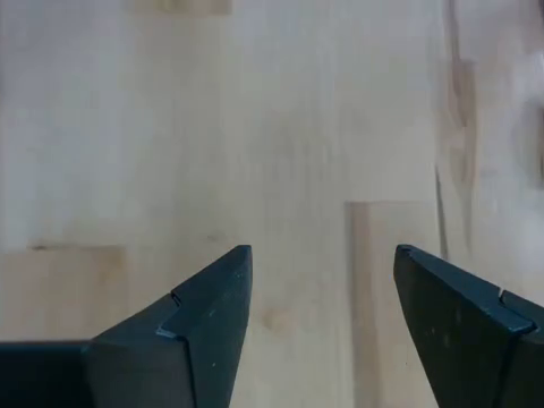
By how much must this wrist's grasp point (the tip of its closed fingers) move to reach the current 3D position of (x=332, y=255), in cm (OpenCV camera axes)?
(0.8, 0.3, 4.5)

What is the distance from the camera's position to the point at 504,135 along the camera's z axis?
166 mm

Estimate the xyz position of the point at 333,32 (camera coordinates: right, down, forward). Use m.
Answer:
(0.027, -0.075, 0.159)

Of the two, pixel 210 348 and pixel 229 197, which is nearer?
pixel 210 348

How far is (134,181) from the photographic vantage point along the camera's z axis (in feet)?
0.480

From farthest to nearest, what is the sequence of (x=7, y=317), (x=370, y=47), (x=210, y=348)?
(x=370, y=47)
(x=7, y=317)
(x=210, y=348)

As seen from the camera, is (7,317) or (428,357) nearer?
(428,357)

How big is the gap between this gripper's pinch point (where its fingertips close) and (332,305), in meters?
0.051

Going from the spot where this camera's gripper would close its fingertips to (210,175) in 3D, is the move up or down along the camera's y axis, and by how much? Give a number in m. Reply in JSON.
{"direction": "up", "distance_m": 0.030}

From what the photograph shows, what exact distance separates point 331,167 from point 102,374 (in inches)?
5.10

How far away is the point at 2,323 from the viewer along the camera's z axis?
138 millimetres

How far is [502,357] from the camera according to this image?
0.060 m

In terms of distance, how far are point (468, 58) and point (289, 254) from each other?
0.405ft

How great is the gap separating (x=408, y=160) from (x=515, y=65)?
2.92 inches

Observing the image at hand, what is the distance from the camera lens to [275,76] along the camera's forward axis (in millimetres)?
155

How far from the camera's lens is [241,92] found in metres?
0.153

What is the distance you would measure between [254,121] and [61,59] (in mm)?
77

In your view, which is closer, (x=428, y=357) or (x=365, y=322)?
(x=428, y=357)

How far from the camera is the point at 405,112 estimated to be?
16.1 cm

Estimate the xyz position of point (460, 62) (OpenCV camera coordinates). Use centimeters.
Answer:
(8.8, -6.6, 16.5)

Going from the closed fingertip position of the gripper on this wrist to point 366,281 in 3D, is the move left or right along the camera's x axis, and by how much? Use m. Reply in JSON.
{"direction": "right", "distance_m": 0.023}

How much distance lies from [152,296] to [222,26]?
112 millimetres

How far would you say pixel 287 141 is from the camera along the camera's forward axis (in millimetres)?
154

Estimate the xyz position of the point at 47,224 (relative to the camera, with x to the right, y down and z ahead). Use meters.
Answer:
(-0.083, 0.008, 0.142)

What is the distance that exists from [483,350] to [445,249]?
0.103 m

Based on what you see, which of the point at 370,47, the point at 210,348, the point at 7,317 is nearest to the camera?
the point at 210,348

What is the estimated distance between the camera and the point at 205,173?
14.9 cm
